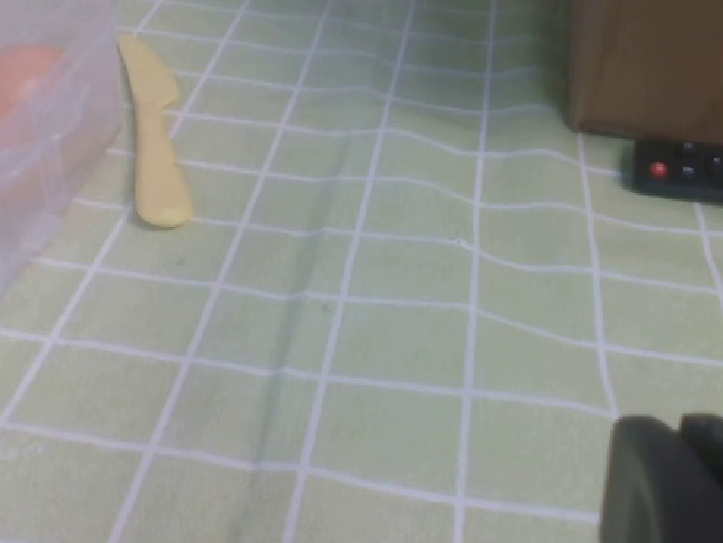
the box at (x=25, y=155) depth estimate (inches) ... 12.0
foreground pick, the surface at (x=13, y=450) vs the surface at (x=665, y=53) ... surface at (x=13, y=450)
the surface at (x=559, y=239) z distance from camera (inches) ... 14.4
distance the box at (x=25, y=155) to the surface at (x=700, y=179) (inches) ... 10.9
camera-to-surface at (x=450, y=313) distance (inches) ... 12.9
